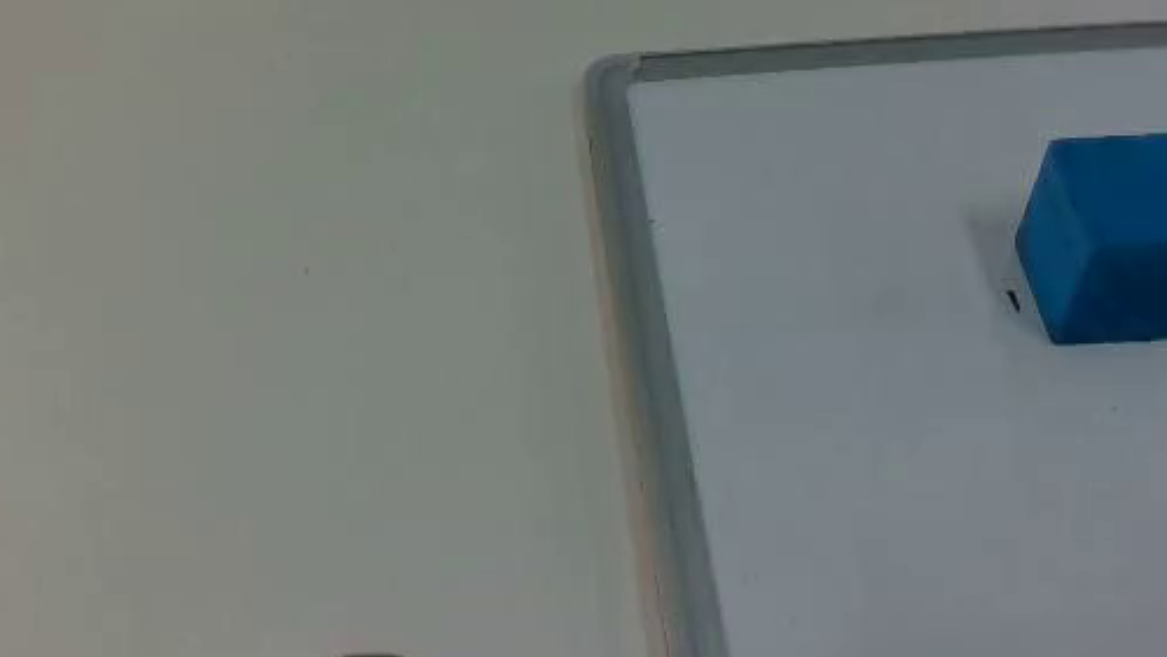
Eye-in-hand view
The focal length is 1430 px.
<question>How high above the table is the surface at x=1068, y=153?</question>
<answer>5.4 centimeters</answer>
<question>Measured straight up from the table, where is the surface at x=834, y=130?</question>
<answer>0.0 centimeters</answer>
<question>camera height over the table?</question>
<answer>38.3 centimeters</answer>
